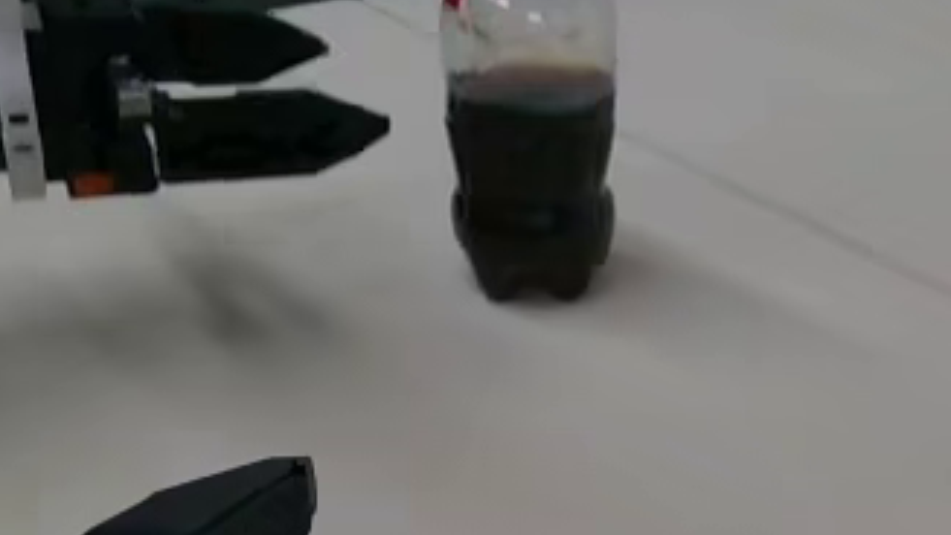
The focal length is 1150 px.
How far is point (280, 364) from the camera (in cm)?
37.4
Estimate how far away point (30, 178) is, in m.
0.34
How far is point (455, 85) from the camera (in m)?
0.39
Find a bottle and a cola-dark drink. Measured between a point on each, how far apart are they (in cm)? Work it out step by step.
Bottle: pixel (527, 7), depth ≈ 37.2 cm
Cola-dark drink: pixel (527, 123), depth ≈ 38.2 cm
Offset across the image ≈ 3.6 cm
Depth offset = 38.2 - 37.2 = 1.0 cm
Distance = √(offset across the image² + depth offset²) = √(3.6² + 1.0²) = 3.7 cm
